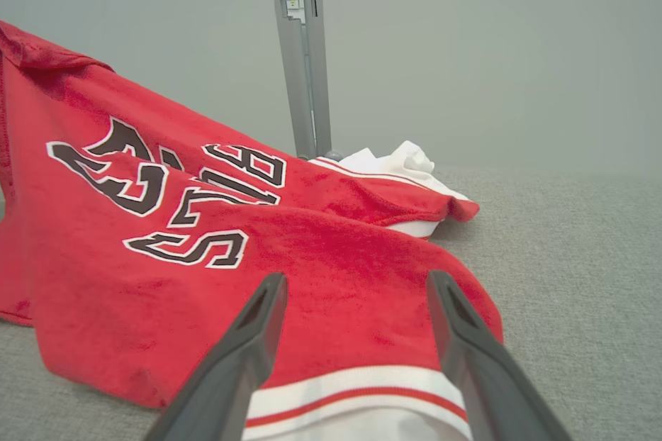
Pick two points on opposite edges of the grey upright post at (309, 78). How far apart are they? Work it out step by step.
Actual size ≈ 5.7 cm
Edges: (286, 81), (326, 76)
Apparent size = sqrt((326 - 286)^2 + (81 - 76)^2) = 40 px
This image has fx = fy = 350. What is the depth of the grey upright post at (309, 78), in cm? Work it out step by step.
Depth = focal length * actual size / apparent size = 350 * 5.7 / 40 = 49.9 cm
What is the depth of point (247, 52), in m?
0.469
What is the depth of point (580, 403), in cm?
15.9
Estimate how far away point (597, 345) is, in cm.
18.2
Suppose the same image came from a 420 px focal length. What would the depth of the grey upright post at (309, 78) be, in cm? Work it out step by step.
Depth = focal length * actual size / apparent size = 420 * 5.7 / 40 = 59.9 cm
